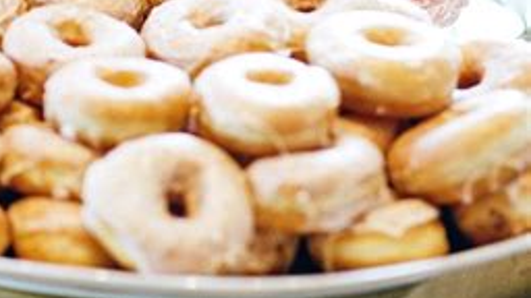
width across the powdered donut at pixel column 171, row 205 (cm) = 8.6
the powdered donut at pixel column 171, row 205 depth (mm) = 1507
